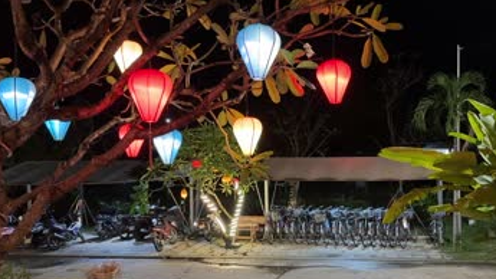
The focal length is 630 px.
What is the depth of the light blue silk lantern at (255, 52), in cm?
372.5
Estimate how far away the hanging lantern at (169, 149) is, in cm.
628.1
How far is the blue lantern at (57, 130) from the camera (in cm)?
553.1
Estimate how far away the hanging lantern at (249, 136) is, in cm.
577.0
